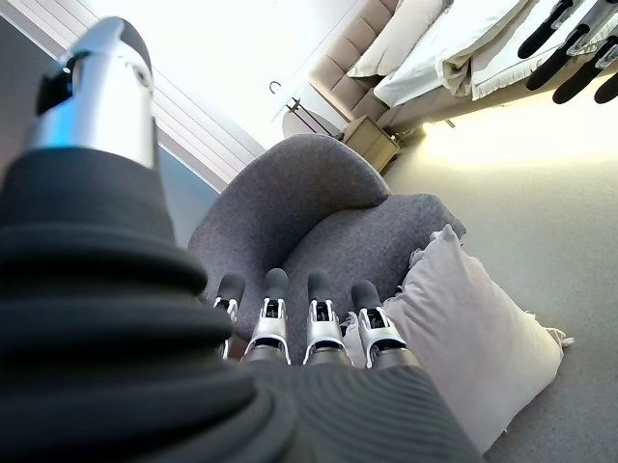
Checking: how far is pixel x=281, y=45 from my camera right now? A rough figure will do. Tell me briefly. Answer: Looks like 7 ft.
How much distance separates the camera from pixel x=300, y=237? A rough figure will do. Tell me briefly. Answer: Looks like 4 ft.
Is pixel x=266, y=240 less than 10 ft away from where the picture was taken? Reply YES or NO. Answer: YES.
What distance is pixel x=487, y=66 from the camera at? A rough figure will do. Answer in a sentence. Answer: Pixel x=487, y=66 sits about 4 ft away.
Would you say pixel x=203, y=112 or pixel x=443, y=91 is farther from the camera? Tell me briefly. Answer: Probably pixel x=203, y=112.
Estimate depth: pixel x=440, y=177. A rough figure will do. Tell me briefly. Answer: Maybe 5 ft.
